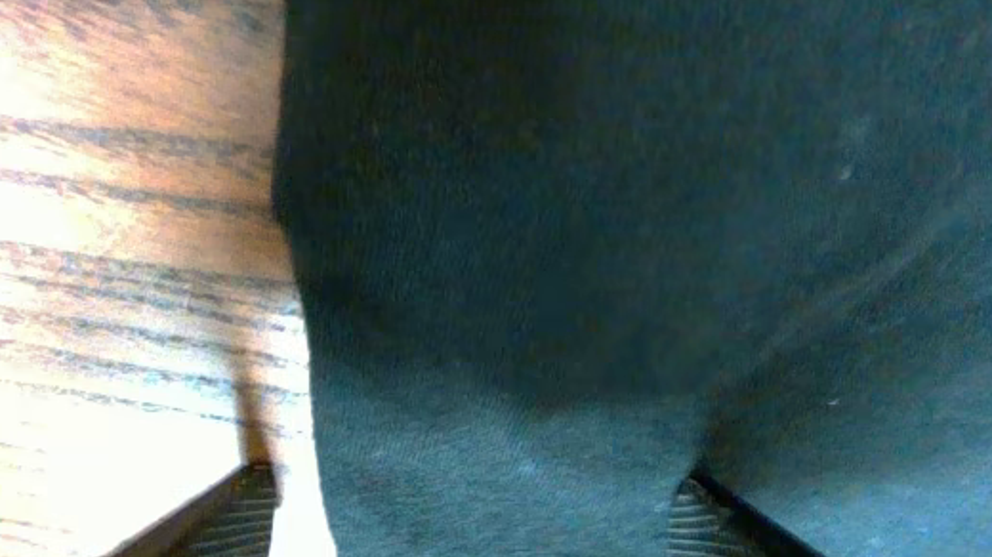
The distance from the fingertips to the black garment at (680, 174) is 5.7 centimeters.
